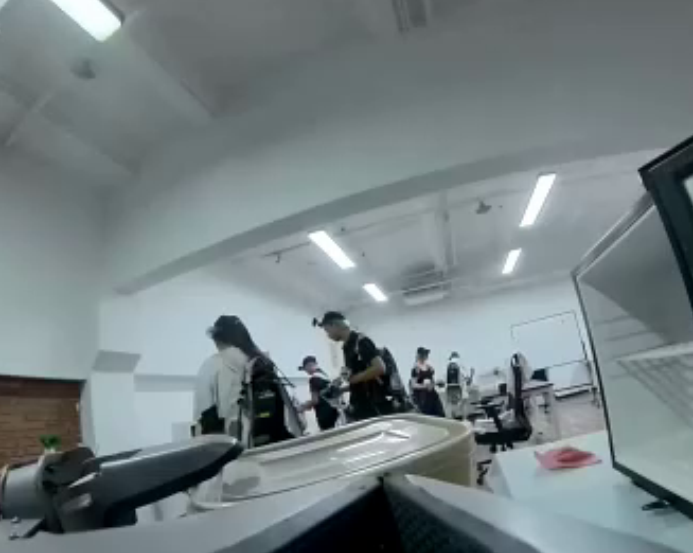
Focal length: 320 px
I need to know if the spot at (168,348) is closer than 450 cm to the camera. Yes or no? yes
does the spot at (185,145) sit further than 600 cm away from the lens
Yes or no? no
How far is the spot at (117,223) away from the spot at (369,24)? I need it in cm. Roughly 259.6 cm.
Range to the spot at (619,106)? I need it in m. About 1.503 m.
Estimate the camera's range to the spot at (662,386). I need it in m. Its depth is about 0.470 m.
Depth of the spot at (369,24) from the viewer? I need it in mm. It's about 1986 mm away.
